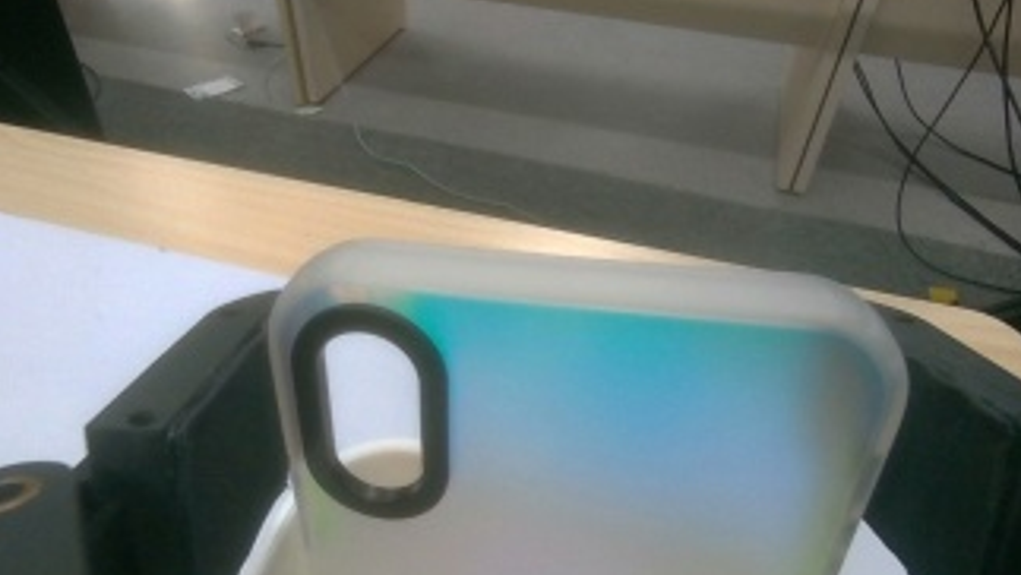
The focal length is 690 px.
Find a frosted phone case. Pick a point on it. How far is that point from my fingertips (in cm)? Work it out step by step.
Where the fingertips would meet: at (544, 322), depth ≈ 11.2 cm
Frosted phone case: at (665, 399), depth ≈ 7.4 cm
Forward = object depth − fingertip depth = 7.4 − 11.2 = -3.8 cm
Right of the fingertips ≈ 1.0 cm
Down from the fingertips ≈ 0.6 cm
Total distance = √(forward² + right² + down²) = √((-3.8)² + 1.0² + 0.6²) = 4.0 cm
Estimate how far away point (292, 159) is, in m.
1.555
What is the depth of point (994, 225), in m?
1.414
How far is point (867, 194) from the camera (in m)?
1.506
